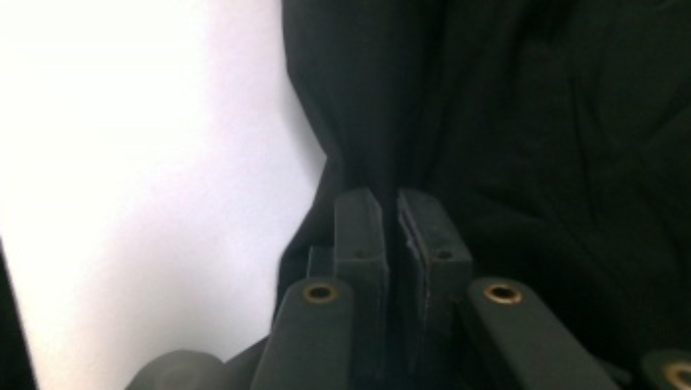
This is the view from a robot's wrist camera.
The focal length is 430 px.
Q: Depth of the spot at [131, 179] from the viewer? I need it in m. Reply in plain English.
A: 0.157 metres, roughly.
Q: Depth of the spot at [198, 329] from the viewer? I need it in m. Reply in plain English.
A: 0.139 metres, roughly.
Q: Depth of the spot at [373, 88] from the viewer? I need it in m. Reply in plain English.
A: 0.135 metres, roughly.
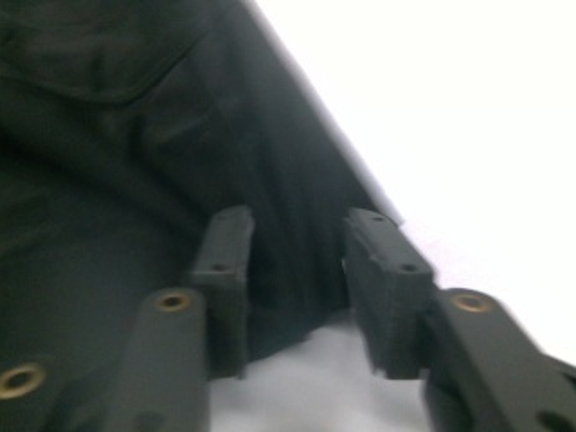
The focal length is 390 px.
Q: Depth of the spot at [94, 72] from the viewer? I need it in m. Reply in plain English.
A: 0.188 metres, roughly.
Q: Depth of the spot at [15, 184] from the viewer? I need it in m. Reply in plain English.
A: 0.177 metres, roughly.
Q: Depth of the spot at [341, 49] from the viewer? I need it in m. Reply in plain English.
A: 0.171 metres, roughly.
